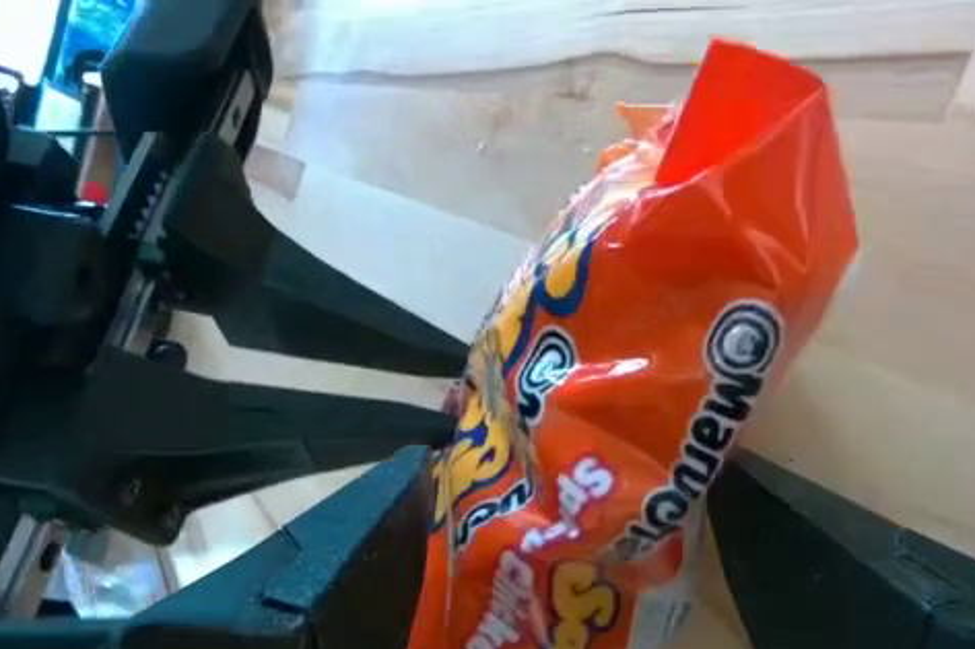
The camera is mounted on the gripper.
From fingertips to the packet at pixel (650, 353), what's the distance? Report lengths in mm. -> roughly 30 mm
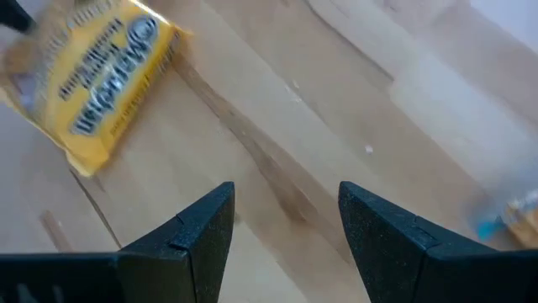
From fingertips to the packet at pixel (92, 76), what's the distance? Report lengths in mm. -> roughly 175 mm
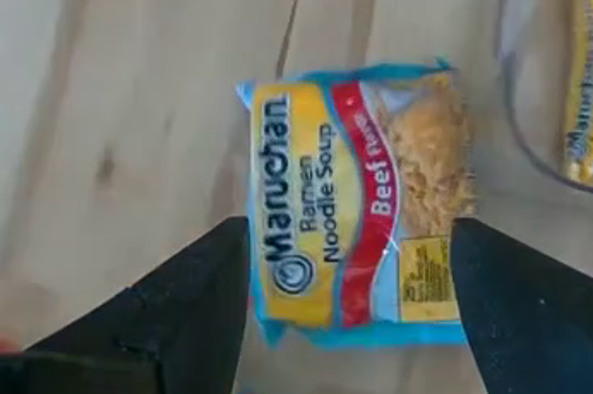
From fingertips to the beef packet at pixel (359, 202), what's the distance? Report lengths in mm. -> roughly 152 mm
